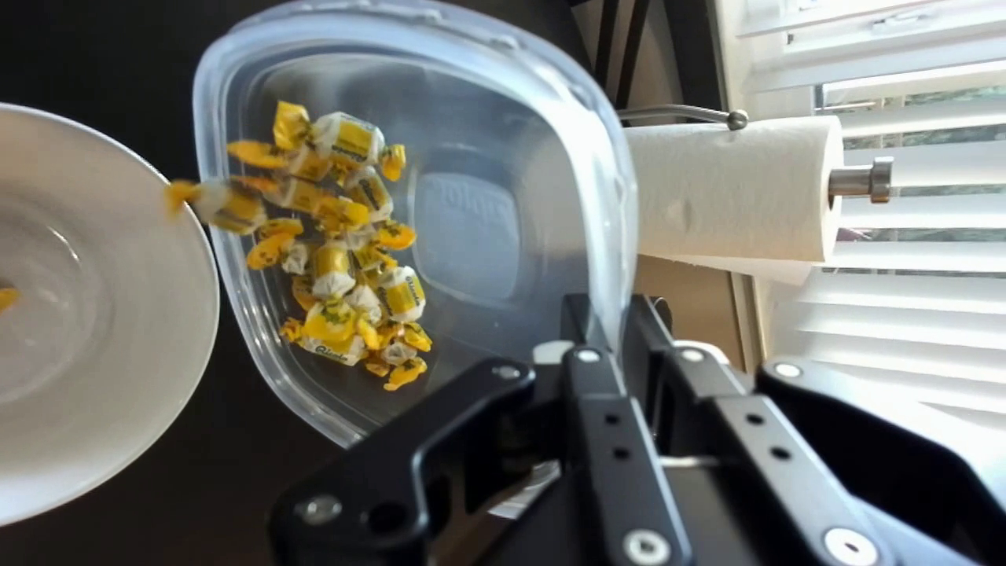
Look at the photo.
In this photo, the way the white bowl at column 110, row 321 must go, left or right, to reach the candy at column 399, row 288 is right.
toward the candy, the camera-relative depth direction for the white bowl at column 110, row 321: closer
